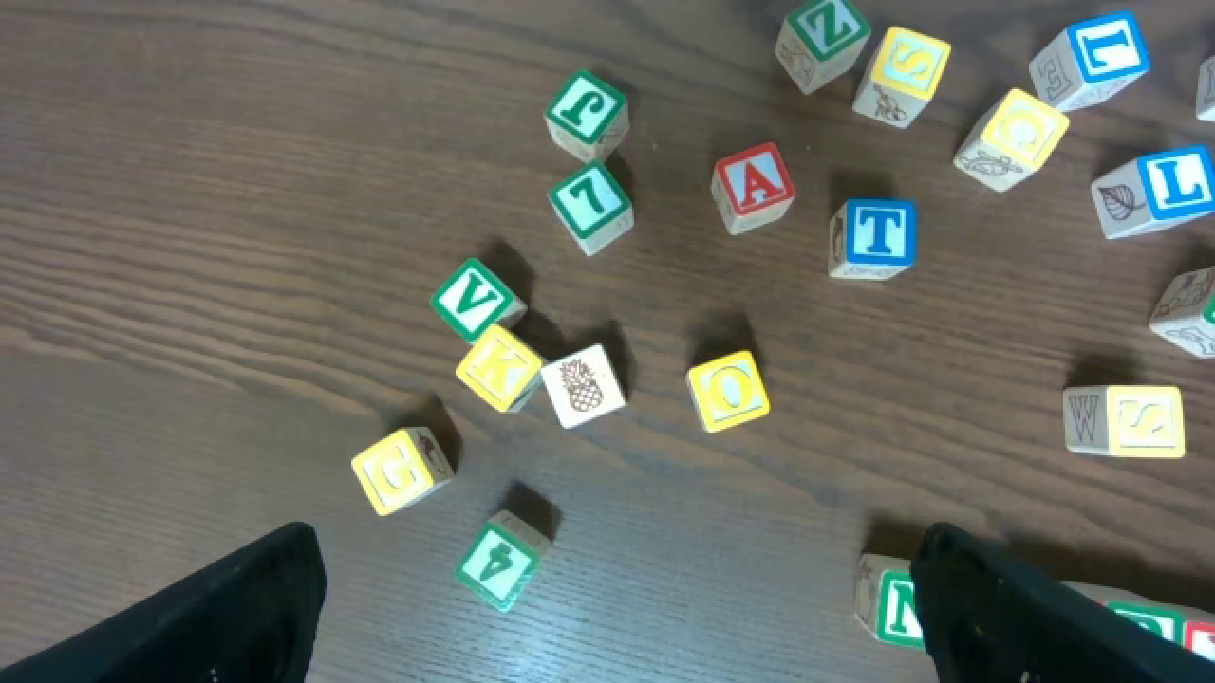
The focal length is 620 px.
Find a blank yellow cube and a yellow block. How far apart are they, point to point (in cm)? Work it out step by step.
Blank yellow cube: at (403, 471), depth ≈ 28.0 cm
Yellow block: at (1028, 126), depth ≈ 27.7 cm
Gap in the image plane ≈ 32.4 cm
Depth gap = 28.0 - 27.7 = 0.3 cm
Distance = sqrt(gap in the image plane^2 + depth gap^2) = sqrt(32.4^2 + 0.3^2) = 32.4 cm
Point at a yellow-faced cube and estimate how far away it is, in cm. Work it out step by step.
Position in the image: (724, 380)
Edge pixels: (696, 403), (760, 380)
Size in pixels = sqrt((760 - 696)^2 + (403 - 380)^2) = 68 px
Real size ≈ 3.0 cm
Depth = focal length * real size / size in pixels = 620 * 3.0 / 68 = 27.4 cm
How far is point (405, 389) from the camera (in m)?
0.32
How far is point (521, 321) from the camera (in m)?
0.32
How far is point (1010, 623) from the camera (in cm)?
6.9
